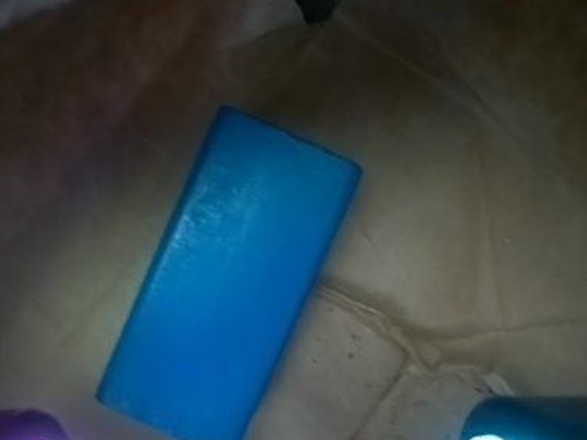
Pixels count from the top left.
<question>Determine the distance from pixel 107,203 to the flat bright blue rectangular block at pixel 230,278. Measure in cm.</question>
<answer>It's about 3.7 centimetres.</answer>
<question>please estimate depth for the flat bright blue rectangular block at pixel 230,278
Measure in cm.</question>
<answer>Somewhere near 9.4 centimetres.</answer>
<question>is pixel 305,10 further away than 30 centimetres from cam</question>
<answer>No</answer>
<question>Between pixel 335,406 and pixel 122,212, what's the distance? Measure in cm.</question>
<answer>approx 6.4 centimetres</answer>
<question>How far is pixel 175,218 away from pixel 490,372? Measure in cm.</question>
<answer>The distance is about 7.6 centimetres.</answer>
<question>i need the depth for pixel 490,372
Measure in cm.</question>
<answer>11.3 centimetres or so.</answer>
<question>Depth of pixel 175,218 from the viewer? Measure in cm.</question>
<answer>It's 9.5 centimetres away.</answer>
